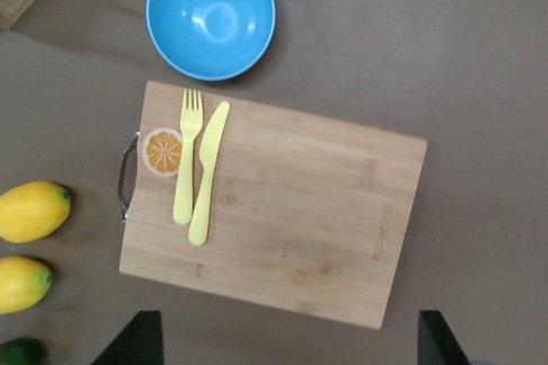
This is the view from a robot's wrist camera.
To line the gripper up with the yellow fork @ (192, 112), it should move 13.6 centimetres left and 8.3 centimetres up.
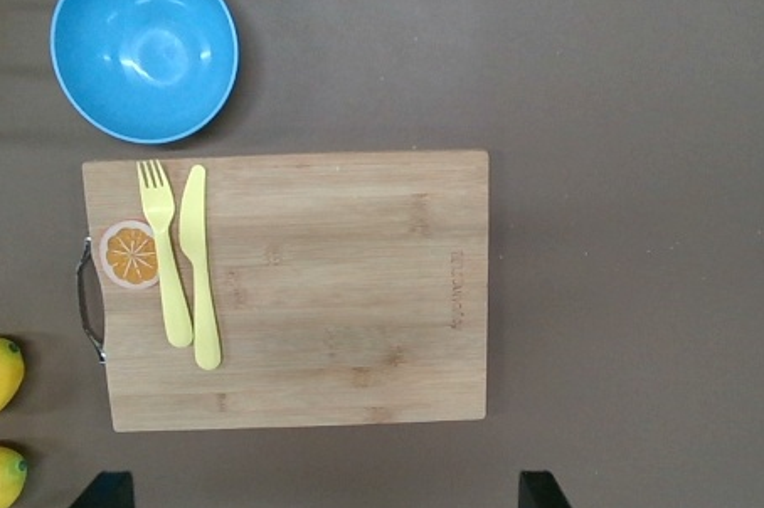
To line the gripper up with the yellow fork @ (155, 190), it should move 16.4 centimetres left and 6.9 centimetres up.
